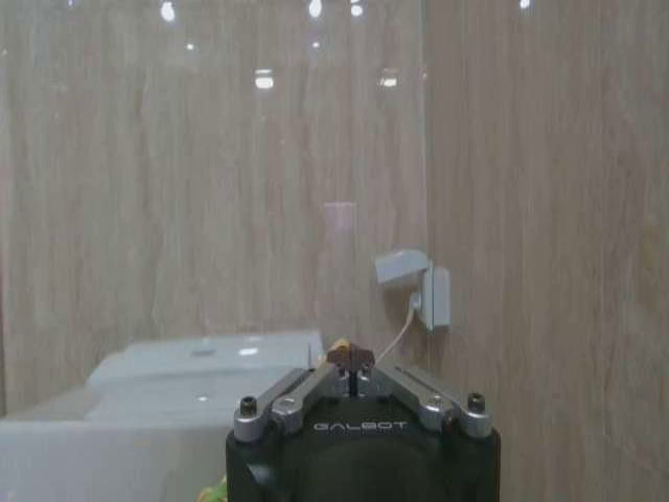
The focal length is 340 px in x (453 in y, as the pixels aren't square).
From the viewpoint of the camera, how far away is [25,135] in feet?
2.743

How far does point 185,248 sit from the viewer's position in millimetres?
870

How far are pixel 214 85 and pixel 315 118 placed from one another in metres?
0.264

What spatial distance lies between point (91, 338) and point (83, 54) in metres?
0.536

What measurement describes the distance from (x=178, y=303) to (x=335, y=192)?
457 millimetres

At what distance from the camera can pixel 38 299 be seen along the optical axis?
0.848m

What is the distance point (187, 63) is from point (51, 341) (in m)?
0.632

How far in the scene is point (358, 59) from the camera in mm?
876

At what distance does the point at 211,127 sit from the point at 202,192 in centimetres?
12.8

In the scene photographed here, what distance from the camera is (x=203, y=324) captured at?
0.867 meters

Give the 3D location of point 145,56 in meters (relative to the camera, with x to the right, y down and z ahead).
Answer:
(-0.496, -0.380, 0.854)

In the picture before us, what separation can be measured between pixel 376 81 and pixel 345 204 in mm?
252

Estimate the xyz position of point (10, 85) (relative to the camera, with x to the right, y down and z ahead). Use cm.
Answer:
(-81.6, -31.8, 83.3)

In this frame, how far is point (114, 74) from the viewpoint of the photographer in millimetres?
849

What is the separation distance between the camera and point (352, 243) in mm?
889

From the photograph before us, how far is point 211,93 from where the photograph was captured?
0.864m

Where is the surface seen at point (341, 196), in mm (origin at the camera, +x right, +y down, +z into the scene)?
(1, -118, 883)

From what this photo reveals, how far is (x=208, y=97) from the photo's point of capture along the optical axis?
863mm
